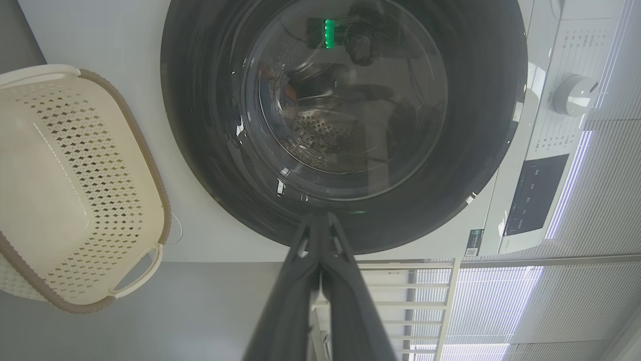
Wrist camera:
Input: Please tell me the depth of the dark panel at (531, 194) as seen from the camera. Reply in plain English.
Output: Around 44.4 cm.
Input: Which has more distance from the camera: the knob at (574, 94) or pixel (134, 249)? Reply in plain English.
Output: Pixel (134, 249) is farther.
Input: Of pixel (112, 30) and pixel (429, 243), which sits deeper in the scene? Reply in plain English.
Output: Pixel (429, 243) sits farther back.
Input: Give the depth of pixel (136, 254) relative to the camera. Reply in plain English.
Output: The depth is 44.9 cm.
